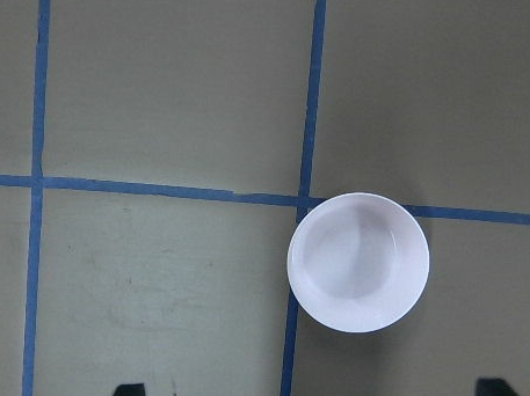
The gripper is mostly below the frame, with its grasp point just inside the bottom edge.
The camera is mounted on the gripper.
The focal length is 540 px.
(1) What is the depth value of the pale pink bowl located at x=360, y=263? [centimeters] Roughly is fine. Say it as you would aloud.
Solution: Fifty centimetres
(2) How far laterally do the gripper fingers have to travel to be aligned with the pale pink bowl? [centimeters] Roughly is fine. Say it as you would aloud.
Solution: Right: seven centimetres
